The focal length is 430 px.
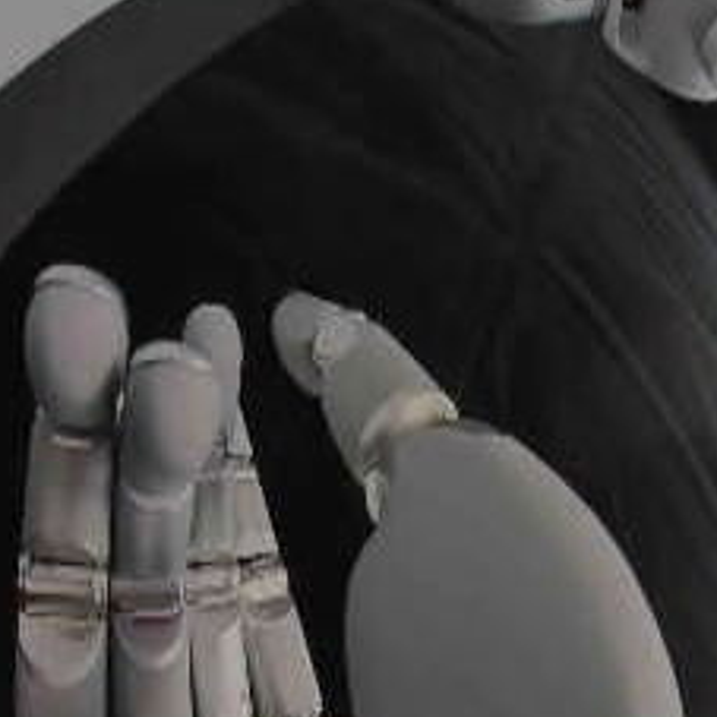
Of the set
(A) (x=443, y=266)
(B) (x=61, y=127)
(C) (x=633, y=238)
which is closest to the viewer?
(B) (x=61, y=127)

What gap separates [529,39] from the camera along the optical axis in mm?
1319

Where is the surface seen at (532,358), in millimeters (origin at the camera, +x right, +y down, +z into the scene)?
(375, -11, 898)

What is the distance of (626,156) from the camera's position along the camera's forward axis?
1389 mm

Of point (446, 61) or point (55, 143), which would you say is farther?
point (446, 61)

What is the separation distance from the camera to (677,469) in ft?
3.471

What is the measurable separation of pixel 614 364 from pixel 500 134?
0.555 meters

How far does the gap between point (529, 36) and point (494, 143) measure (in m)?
0.600

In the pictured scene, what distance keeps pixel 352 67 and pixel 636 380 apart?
0.952 meters

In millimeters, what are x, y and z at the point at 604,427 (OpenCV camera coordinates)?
(601, 109, 947)

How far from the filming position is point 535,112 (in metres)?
1.179

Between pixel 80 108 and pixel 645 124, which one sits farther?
pixel 645 124

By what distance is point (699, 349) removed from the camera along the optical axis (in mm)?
1295

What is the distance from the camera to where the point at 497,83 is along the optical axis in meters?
1.138

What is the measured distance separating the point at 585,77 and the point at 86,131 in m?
1.782

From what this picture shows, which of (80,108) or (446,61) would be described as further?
(446,61)

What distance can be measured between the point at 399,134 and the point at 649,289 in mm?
889

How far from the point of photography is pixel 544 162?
112.1cm

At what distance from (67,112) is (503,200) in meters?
0.990

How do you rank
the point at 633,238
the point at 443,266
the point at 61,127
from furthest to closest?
the point at 633,238 → the point at 443,266 → the point at 61,127

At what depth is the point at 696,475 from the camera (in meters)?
1.105

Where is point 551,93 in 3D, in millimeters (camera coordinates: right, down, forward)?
(615, -710, 1261)

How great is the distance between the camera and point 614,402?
987mm
